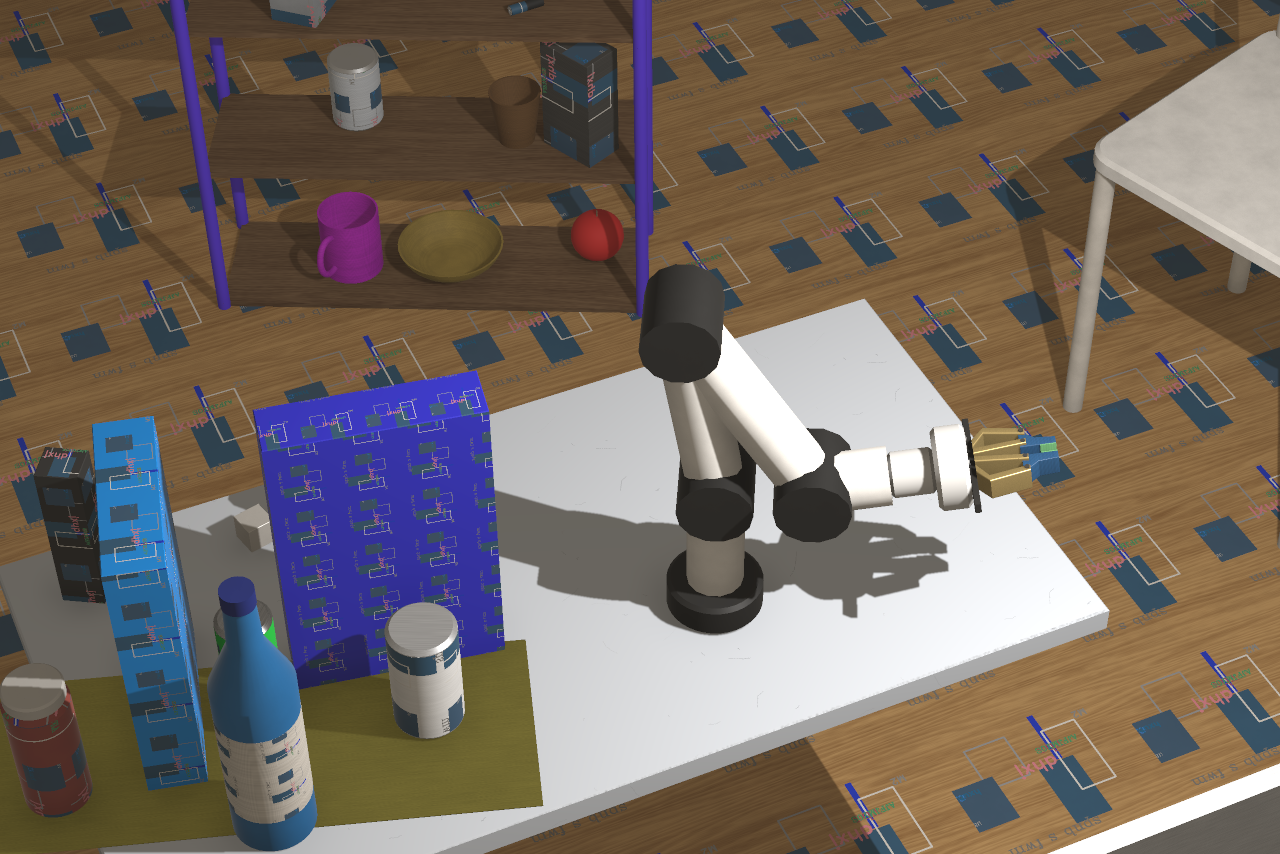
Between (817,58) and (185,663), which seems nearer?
(185,663)

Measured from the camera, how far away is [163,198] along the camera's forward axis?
13.490 feet

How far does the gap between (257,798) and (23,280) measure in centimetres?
189.0

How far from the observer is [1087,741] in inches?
129.96

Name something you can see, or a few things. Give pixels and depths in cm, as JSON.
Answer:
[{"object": "cube", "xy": [253, 528], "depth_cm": 256.8}, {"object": "box", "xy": [148, 602], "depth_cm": 220.2}]

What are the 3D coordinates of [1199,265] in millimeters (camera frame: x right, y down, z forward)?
(852, -246, 3971)

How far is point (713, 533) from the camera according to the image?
2.413 metres

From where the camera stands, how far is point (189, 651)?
2.366 metres

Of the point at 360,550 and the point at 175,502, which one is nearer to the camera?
the point at 360,550

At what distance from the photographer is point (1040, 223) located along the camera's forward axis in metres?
4.047

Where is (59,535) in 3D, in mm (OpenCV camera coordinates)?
(-551, 103, 2474)

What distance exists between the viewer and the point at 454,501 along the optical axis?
2.335 m

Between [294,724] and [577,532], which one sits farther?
[577,532]

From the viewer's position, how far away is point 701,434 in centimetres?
234.2

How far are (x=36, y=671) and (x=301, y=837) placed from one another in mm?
276

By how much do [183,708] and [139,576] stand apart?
0.174m

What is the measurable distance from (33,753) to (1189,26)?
2770 millimetres

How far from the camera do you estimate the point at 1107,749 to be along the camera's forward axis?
129.58 inches
